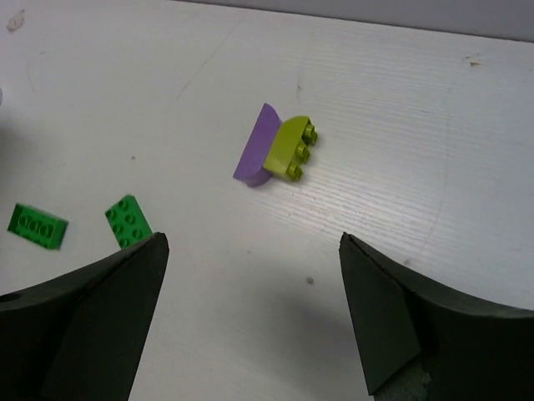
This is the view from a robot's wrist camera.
Is the yellow-green curved lego at column 288, row 154 inside 5 centimeters of the manipulator's finger tips? Write 1 for yes and 0 for no.
0
The purple curved lego at column 249, row 171 is how far from the camera in cm? A rough figure will do. Leave out the unit.
25
